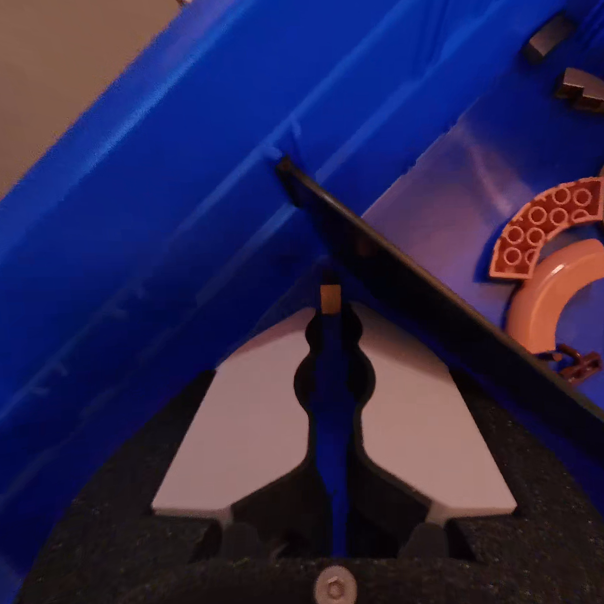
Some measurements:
> need distance the tiny gold brick at (330, 298) to the blue bin at (186, 168)
[cm]
7.3cm
> Depth ordering question: pixel (219, 288) in front of the blue bin at (186, 168) relative to the camera?
no
> I'm wondering how far pixel (133, 9) is from pixel (219, 288). [cm]
16.1cm
> I'm wondering how far pixel (562, 246) is from pixel (510, 552). [cm]
13.1cm
> Would you say the tiny gold brick at (330, 298) is behind pixel (528, 503), depth-wise, from the camera's view?
yes
